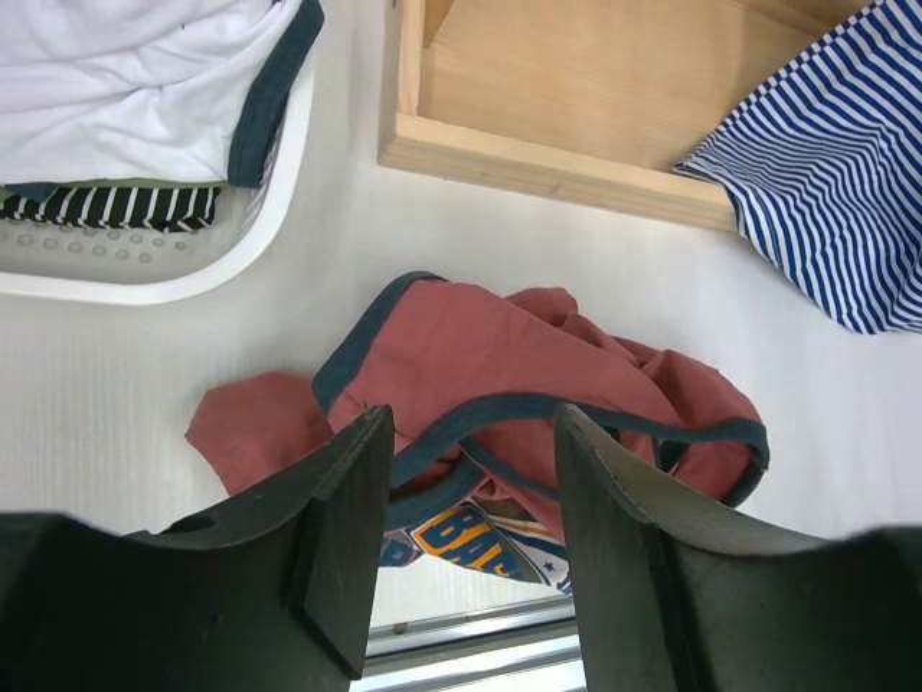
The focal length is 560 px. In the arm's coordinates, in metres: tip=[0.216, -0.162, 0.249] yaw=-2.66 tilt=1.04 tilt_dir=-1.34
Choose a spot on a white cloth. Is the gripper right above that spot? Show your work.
White cloth: at (120, 87)
Going straight down, the gripper lands at: (335, 417)
Offset right in the image: about -0.116 m
Offset up in the image: about 0.151 m
Image right, in the arm's axes = (cos(yaw), sin(yaw)) = (cos(-2.66), sin(-2.66)) = (-0.886, -0.463)
Image up, in the arm's axes = (-sin(yaw), cos(yaw)) = (0.463, -0.886)
Move = offset right * image right + offset up * image up = -0.116 * (-0.886, -0.463) + 0.151 * (0.463, -0.886) = (0.173, -0.080) m
New position = tip + move = (0.216, -0.162) + (0.173, -0.080) = (0.389, -0.242) m
Length of the move = sqrt(0.173^2 + (-0.080)^2) = 0.191 m
Lined up (within 0.02 m)? 0.191 >= 0.02, so no
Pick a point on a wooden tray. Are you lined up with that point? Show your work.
Wooden tray: at (578, 100)
Going straight down, the gripper lands at: (335, 417)
Offset right in the image: about 0.184 m
Offset up in the image: about 0.253 m
Image right, in the arm's axes = (cos(yaw), sin(yaw)) = (cos(-2.66), sin(-2.66)) = (-0.886, -0.463)
Image up, in the arm's axes = (-sin(yaw), cos(yaw)) = (0.463, -0.886)
Move = offset right * image right + offset up * image up = 0.184 * (-0.886, -0.463) + 0.253 * (0.463, -0.886) = (-0.046, -0.309) m
New position = tip + move = (0.216, -0.162) + (-0.046, -0.309) = (0.170, -0.471) m
Length of the move = sqrt((-0.046)^2 + (-0.309)^2) = 0.312 m
Lined up (within 0.02 m)? 0.312 >= 0.02, so no
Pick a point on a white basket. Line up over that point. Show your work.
White basket: at (123, 267)
Going straight down, the gripper lands at: (335, 417)
Offset right in the image: about -0.127 m
Offset up in the image: about 0.088 m
Image right, in the arm's axes = (cos(yaw), sin(yaw)) = (cos(-2.66), sin(-2.66)) = (-0.886, -0.463)
Image up, in the arm's axes = (-sin(yaw), cos(yaw)) = (0.463, -0.886)
Move = offset right * image right + offset up * image up = -0.127 * (-0.886, -0.463) + 0.088 * (0.463, -0.886) = (0.153, -0.019) m
New position = tip + move = (0.216, -0.162) + (0.153, -0.019) = (0.369, -0.181) m
Length of the move = sqrt(0.153^2 + (-0.019)^2) = 0.154 m
Lined up before moving (within 0.02 m)? 0.154 >= 0.02, so no
